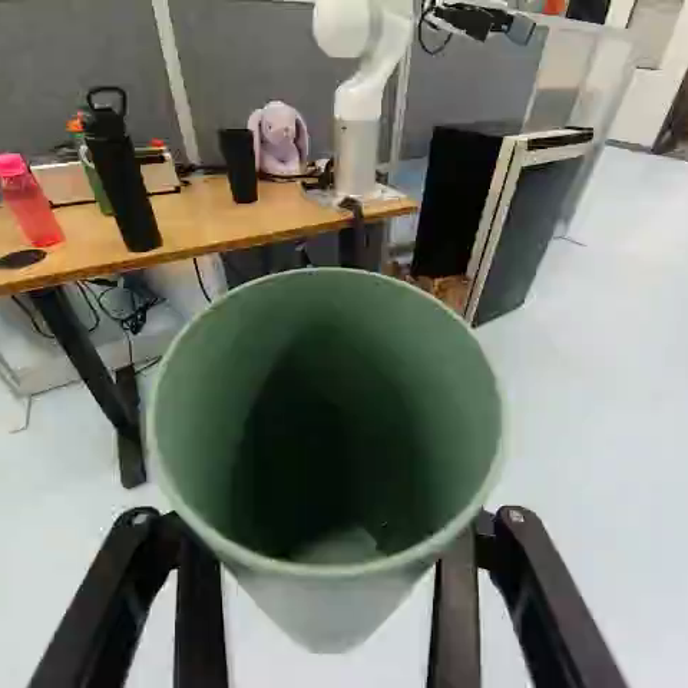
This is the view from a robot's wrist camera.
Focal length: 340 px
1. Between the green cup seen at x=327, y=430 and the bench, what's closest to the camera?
The green cup
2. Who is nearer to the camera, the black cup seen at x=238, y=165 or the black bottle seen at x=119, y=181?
The black bottle
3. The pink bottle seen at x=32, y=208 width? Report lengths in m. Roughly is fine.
~0.07 metres
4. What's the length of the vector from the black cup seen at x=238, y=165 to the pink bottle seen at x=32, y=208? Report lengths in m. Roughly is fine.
~0.46 metres
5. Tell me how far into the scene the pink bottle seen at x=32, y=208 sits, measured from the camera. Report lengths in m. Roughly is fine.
~0.66 metres
